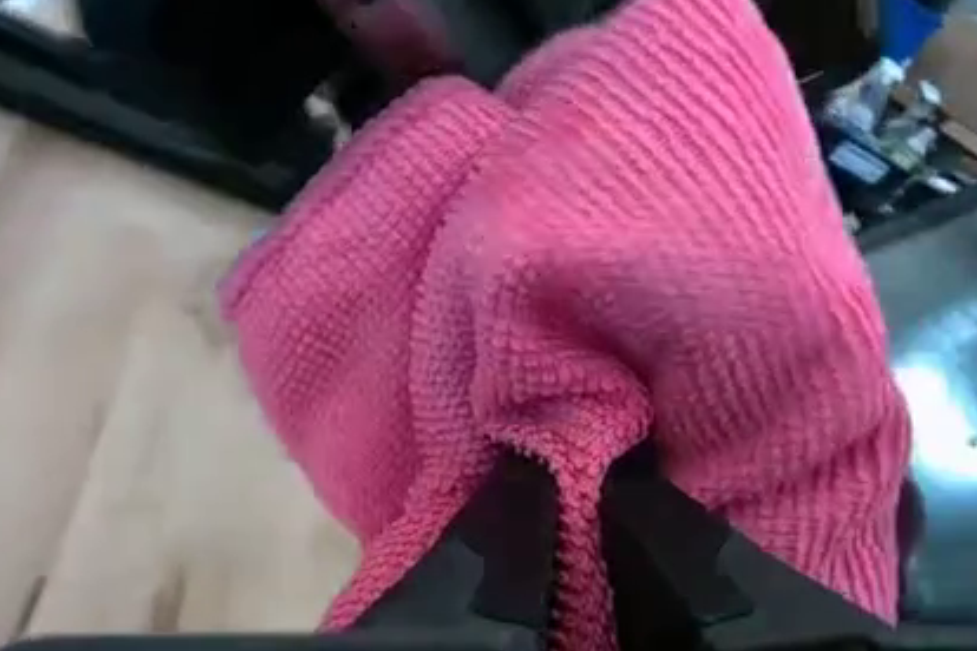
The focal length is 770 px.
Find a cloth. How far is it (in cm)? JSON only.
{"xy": [574, 317], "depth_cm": 9.2}
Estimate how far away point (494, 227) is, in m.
0.094
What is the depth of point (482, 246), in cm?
9.5
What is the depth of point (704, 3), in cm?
9.0
